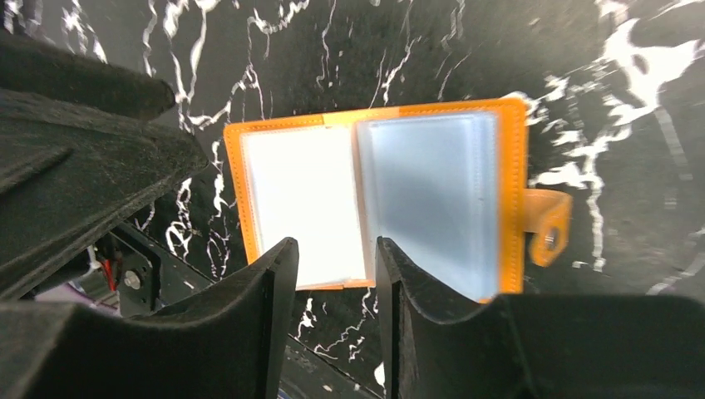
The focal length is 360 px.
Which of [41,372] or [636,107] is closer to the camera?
[41,372]

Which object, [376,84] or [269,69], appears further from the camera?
[269,69]

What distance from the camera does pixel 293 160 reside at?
0.642 feet

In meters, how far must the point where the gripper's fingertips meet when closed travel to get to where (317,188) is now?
0.057

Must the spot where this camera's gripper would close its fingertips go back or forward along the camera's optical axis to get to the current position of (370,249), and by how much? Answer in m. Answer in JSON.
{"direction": "forward", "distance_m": 0.056}

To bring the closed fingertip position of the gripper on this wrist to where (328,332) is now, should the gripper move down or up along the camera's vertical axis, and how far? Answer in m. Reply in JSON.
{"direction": "down", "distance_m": 0.074}

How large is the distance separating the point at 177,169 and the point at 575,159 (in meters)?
0.158

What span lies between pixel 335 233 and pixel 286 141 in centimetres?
5.8

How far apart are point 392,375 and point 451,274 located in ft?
0.307

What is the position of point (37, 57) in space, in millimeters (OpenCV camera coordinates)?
(-122, -56, 138)

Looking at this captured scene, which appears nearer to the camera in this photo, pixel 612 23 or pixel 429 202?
pixel 612 23

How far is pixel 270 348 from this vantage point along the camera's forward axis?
0.332ft

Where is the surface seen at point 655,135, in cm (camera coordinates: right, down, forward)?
(12.0, -2.7, 14.1)

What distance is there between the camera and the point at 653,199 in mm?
147

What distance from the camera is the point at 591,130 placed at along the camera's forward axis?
0.150 meters

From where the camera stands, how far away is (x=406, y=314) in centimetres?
7.9

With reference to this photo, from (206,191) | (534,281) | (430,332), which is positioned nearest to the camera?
(430,332)

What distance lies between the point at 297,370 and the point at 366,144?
0.658ft

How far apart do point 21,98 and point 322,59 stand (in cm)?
13.7

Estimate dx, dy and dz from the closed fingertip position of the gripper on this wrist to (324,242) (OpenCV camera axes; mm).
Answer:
(-9, 5, 58)

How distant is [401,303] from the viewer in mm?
85

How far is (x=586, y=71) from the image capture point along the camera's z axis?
0.144m

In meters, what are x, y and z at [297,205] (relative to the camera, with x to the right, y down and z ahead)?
(-0.031, 0.001, 0.202)

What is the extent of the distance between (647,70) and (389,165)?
0.360 feet

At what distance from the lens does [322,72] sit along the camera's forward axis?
19.7 cm

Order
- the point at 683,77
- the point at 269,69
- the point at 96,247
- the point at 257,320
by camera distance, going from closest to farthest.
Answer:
the point at 257,320 < the point at 683,77 < the point at 269,69 < the point at 96,247

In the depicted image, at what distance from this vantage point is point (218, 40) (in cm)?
22.2
